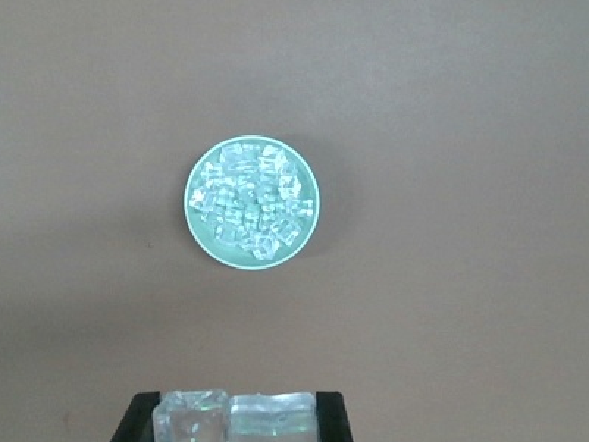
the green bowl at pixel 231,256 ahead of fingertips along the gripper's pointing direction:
41.4 cm
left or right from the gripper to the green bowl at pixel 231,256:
left
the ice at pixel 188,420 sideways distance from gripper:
left: 1.1 cm
